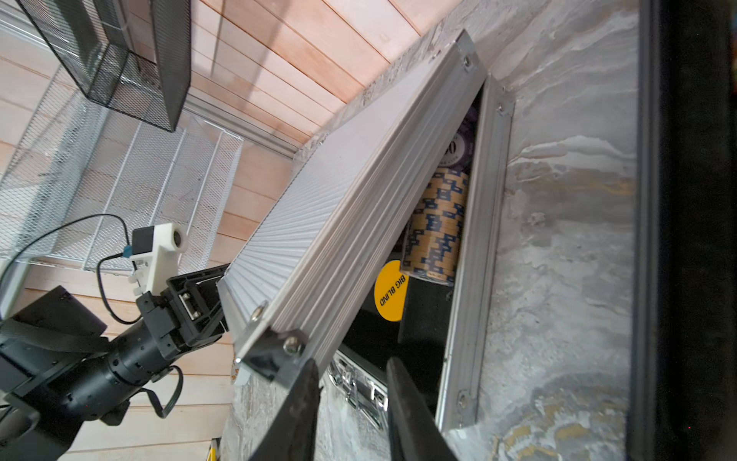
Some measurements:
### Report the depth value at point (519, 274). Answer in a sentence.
Point (519, 274) lies at roughly 153 millimeters from the camera.

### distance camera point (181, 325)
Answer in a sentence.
The estimated depth of point (181, 325) from the camera is 235 millimeters.

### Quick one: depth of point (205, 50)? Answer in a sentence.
The distance from the camera to point (205, 50) is 472 millimeters.

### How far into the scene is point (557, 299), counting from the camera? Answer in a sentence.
Relative to the camera, point (557, 299) sits at a depth of 135 millimeters.

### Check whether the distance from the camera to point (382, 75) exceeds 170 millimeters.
yes

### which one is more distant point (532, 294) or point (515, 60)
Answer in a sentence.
Of point (532, 294) and point (515, 60), the one sitting further away is point (515, 60).

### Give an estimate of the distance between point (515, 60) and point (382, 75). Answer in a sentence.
The actual distance between point (515, 60) and point (382, 75) is close to 224 millimeters.

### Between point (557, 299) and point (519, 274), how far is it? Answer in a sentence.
The 3D distance between point (519, 274) and point (557, 299) comes to 22 millimeters.

